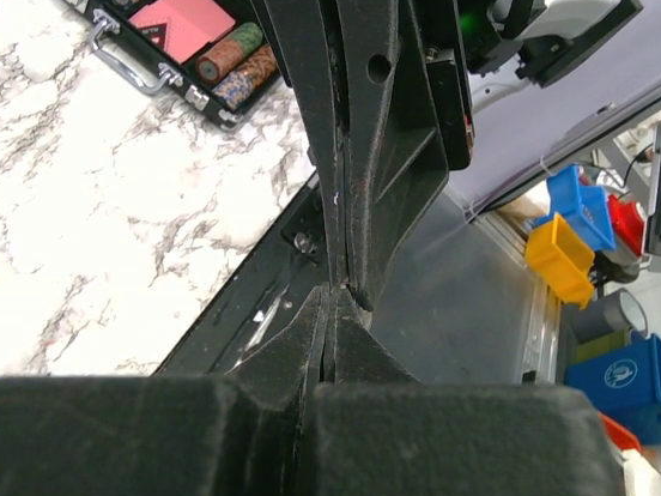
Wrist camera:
<question>What distance is point <359, 193> from the camera at? (in inches) Just the number.</question>
<answer>6.3</answer>
<question>If I'm looking through this camera, how far away is point <332, 55>? (in inches) Just the number.</question>
<answer>6.4</answer>
<question>Tell me the distance from the camera to point <99, 24>. (in inches) Just the number.</question>
<answer>23.2</answer>
<question>What's the distance to point <230, 231> from the camera position? (in inches) Just the number.</question>
<answer>23.7</answer>
<question>Kindly provide the distance between point <192, 82> and point <359, 193>. (in inches) Just the number.</question>
<answer>21.0</answer>
<question>Along the viewing direction, how far away is point <181, 141>? (in inches) Just the number.</question>
<answer>24.2</answer>
